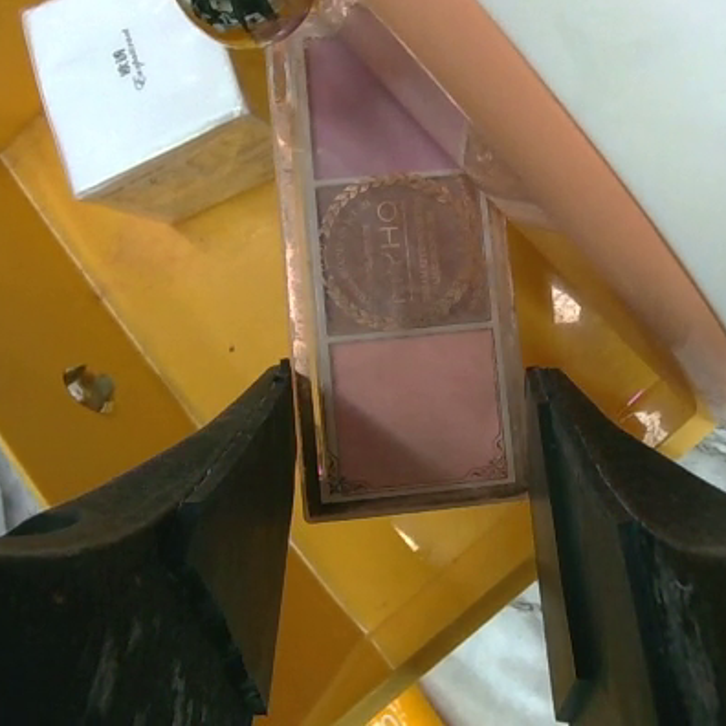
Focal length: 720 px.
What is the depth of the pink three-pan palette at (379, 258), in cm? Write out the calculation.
True size ≈ 4.3 cm
Edge pixels: (286, 266), (504, 249)
Size in pixels = √((504 - 286)² + (266 - 249)²) = 219 px
Depth = focal length × true size / size in pixels = 720 × 4.3 / 219 = 14.1 cm
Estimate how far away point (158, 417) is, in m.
0.217
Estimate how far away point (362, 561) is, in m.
0.218
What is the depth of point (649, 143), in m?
0.079
